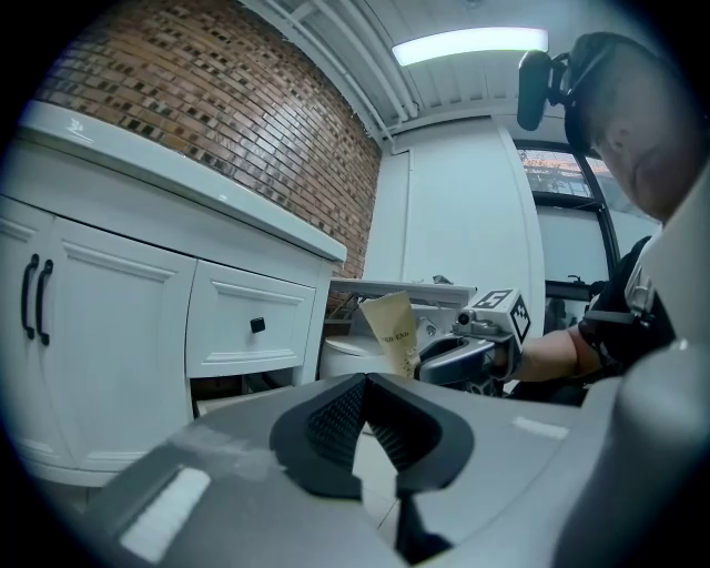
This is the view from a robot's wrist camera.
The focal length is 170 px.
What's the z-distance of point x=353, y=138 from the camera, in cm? 120.2 cm
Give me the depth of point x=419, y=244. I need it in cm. 122.9 cm
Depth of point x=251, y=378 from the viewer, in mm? 575 mm
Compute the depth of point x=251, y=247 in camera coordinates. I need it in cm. 30.9 cm
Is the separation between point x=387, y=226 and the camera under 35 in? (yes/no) no
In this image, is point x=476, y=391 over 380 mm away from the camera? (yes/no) no
